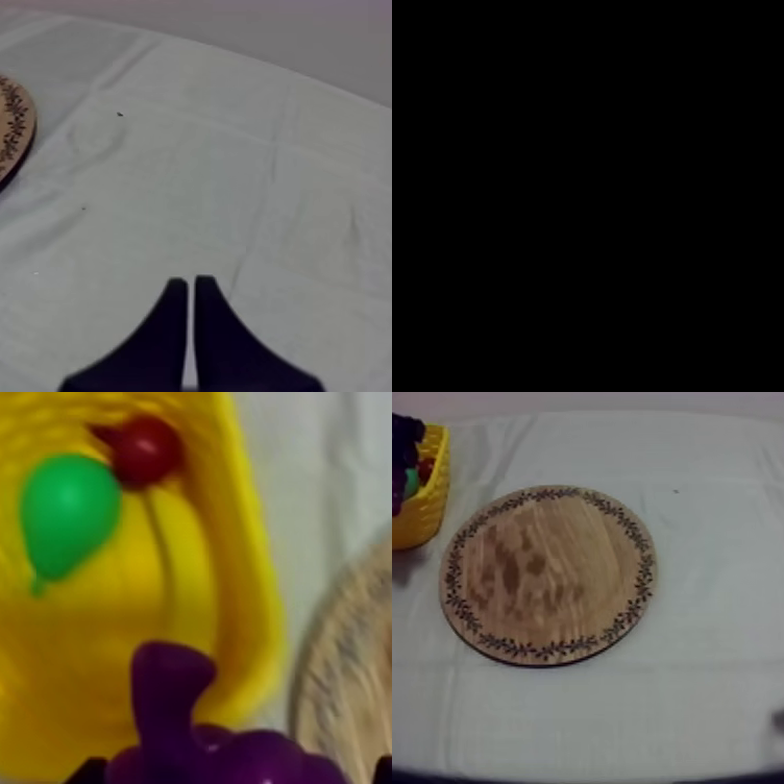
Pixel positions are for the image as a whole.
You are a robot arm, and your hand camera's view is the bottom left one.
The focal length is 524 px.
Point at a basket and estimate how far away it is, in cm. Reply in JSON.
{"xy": [88, 668], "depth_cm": 35.1}
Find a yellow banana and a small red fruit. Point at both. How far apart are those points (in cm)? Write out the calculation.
Yellow banana: pixel (167, 561), depth ≈ 35.4 cm
Small red fruit: pixel (146, 449), depth ≈ 33.4 cm
Difference across the image ≈ 7.6 cm
Depth difference = 35.4 − 33.4 = 2.0 cm
Straight-line distance = √(difference across the image² + depth difference²) = √(7.6² + 2.0²) = 7.9 cm
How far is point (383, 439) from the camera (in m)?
0.371
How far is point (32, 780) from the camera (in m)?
0.247
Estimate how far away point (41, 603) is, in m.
0.357
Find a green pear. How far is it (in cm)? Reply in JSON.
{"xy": [68, 505], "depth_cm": 31.9}
